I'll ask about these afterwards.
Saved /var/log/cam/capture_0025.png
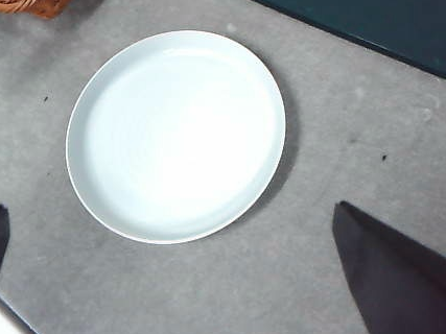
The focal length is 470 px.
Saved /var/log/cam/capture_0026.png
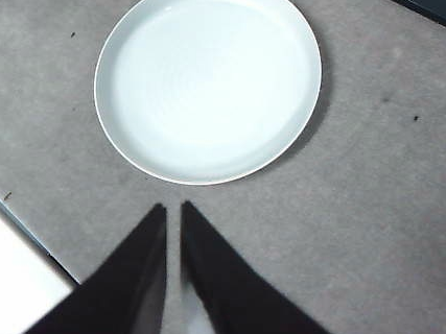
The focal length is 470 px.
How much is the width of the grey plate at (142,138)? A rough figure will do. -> I'd say 18 cm.
